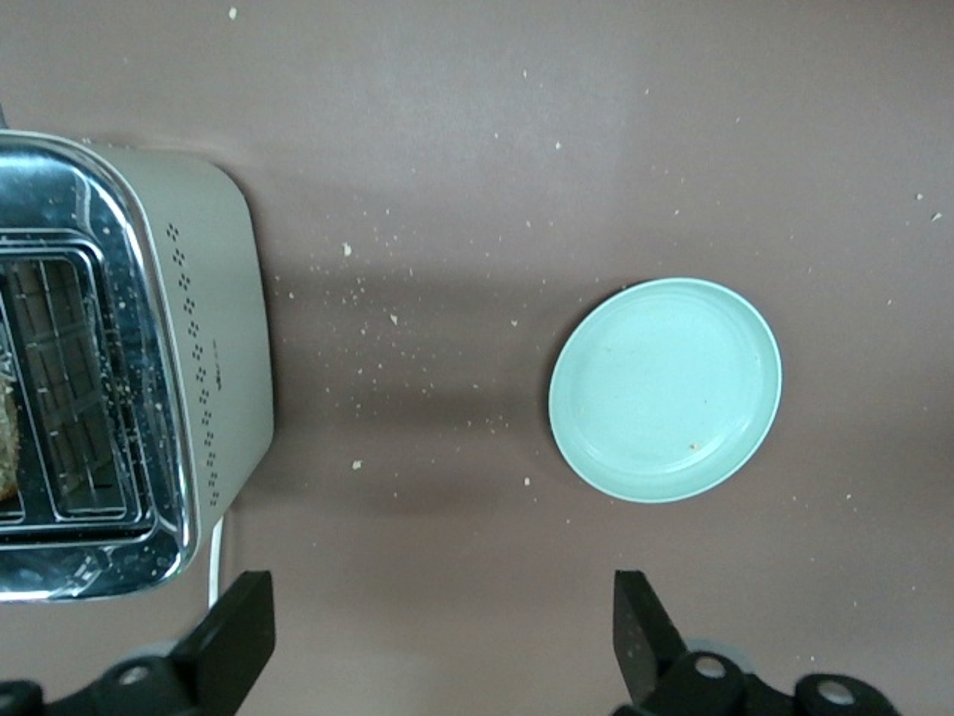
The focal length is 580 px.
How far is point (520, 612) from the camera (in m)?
0.56
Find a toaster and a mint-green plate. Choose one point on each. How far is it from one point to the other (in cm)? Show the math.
Toaster: pixel (137, 369), depth: about 28.5 cm
Mint-green plate: pixel (667, 381), depth: about 49.9 cm
Offset in the image plane: about 33.1 cm
Depth offset = 49.9 - 28.5 = 21.4 cm
Straight-line distance = sqrt(offset in the image plane^2 + depth offset^2) = sqrt(33.1^2 + 21.4^2) = 39.4 cm
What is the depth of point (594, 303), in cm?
47.9
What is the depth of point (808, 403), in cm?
51.9
